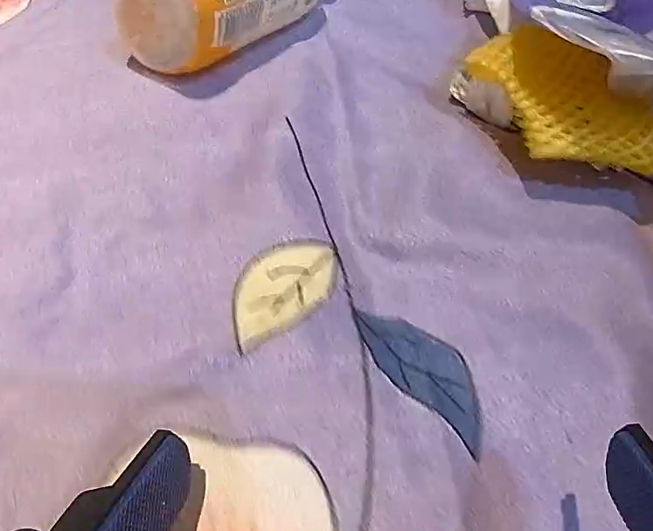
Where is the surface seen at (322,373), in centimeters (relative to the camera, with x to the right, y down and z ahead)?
(-0.1, 2.9, 14.5)

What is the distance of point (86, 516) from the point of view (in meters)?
0.08

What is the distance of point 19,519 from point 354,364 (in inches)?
4.03

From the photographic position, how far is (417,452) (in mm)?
131

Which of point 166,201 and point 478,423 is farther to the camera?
point 166,201

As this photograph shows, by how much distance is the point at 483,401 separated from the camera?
0.14 metres

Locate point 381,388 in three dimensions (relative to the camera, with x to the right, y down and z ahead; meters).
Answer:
(0.015, 0.034, 0.143)

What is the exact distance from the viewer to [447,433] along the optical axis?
0.444ft

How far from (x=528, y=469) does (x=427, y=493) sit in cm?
2.9

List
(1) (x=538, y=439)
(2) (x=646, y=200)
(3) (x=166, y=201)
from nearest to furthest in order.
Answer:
(1) (x=538, y=439) → (3) (x=166, y=201) → (2) (x=646, y=200)

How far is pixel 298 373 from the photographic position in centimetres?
14.5

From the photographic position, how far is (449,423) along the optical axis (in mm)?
138

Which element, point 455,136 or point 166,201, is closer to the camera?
point 166,201

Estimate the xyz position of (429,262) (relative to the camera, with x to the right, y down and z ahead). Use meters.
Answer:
(0.034, -0.001, 0.178)

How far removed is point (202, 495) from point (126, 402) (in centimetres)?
3.3

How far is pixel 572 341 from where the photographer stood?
15.8cm

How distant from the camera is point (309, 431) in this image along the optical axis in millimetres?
133

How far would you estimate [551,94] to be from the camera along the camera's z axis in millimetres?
198

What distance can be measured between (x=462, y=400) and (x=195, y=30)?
0.17m

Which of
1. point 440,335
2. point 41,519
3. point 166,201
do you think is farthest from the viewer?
point 166,201

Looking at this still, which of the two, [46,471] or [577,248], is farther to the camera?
[577,248]

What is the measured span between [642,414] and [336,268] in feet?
0.35

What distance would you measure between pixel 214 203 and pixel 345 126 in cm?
6.7
